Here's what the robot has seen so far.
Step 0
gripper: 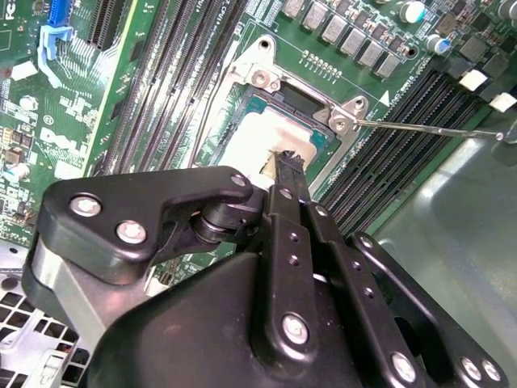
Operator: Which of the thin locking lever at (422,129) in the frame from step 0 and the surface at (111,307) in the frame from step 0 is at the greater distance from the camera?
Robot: thin locking lever at (422,129) in the frame from step 0
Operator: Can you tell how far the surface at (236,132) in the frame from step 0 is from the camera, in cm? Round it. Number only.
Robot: 16
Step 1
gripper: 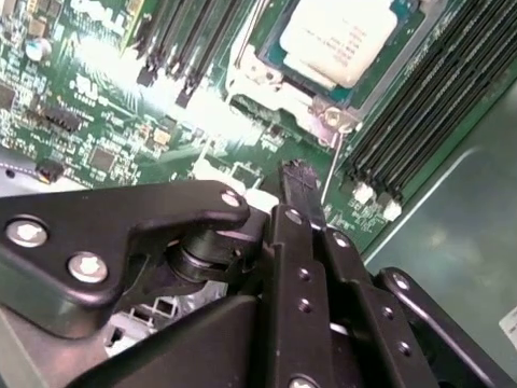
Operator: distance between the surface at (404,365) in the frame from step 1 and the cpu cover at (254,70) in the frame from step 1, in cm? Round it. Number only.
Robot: 16
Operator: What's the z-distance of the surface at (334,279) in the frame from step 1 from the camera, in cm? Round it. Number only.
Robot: 11
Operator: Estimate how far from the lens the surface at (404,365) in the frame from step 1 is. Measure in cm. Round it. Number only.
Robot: 8
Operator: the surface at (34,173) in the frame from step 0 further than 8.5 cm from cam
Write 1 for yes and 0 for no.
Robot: 1
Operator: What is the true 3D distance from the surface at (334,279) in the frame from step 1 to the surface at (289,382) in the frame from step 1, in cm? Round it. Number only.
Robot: 5
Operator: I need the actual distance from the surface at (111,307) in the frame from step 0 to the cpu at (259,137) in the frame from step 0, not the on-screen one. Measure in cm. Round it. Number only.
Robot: 12
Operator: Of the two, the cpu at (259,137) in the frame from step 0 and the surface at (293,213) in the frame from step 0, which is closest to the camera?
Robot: surface at (293,213) in the frame from step 0
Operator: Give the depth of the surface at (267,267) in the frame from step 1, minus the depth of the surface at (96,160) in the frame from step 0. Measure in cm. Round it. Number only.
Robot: -6
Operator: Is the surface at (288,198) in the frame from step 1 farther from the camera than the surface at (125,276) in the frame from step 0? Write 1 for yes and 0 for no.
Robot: 1
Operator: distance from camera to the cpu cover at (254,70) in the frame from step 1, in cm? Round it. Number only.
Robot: 21
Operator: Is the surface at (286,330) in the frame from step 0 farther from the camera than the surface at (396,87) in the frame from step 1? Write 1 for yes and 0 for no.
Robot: 0
